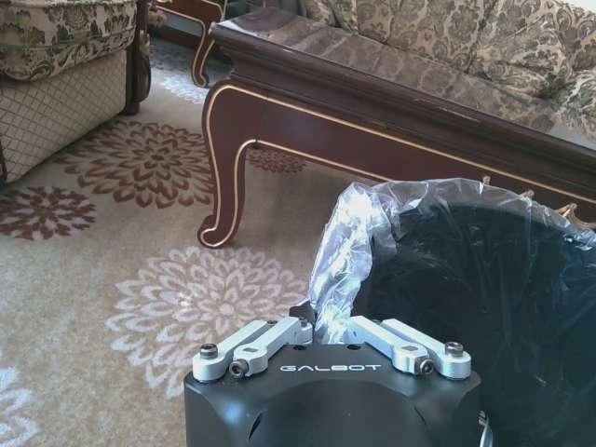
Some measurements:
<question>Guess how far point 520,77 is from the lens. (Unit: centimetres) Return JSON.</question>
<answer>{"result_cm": 204.7}</answer>
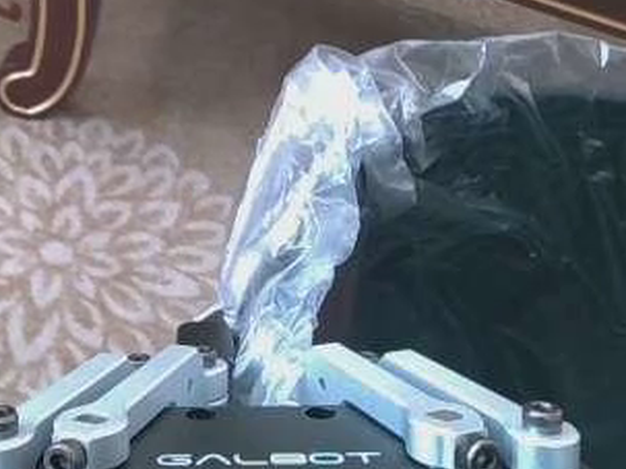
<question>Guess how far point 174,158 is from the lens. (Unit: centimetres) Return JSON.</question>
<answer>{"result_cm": 91.1}</answer>
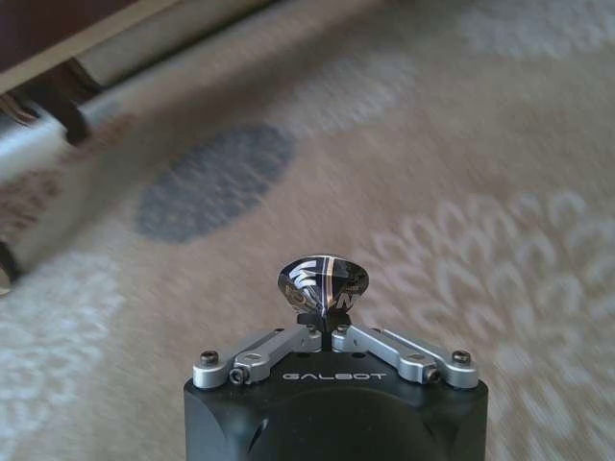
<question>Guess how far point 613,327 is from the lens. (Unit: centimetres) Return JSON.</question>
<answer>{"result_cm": 33.7}</answer>
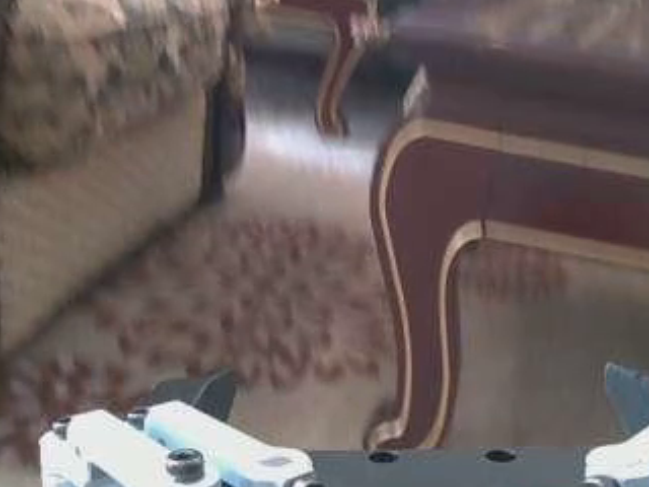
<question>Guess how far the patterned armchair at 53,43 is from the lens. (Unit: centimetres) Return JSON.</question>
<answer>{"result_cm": 85.7}</answer>
